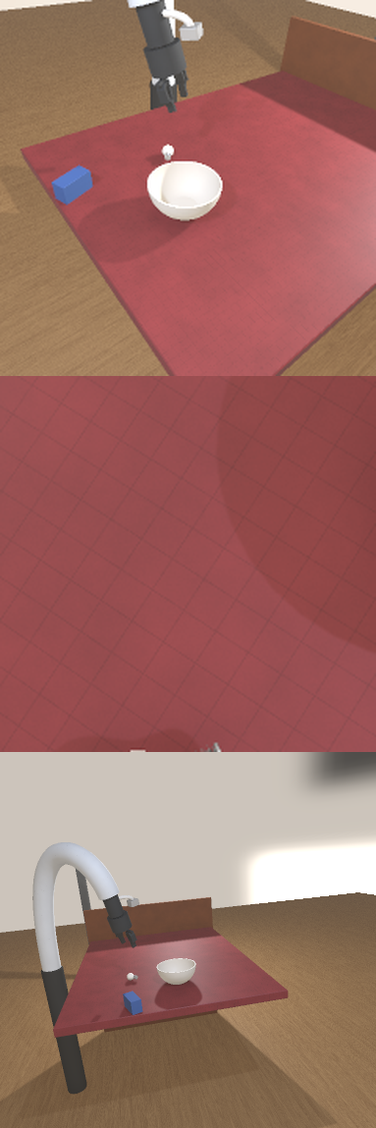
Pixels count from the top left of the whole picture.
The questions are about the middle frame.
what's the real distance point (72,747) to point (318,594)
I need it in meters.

0.103 meters.

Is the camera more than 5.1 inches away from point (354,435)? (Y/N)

Y.

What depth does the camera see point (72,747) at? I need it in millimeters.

275 millimeters.

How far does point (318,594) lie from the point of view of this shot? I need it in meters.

0.284 meters.

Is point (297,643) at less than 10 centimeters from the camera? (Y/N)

N.

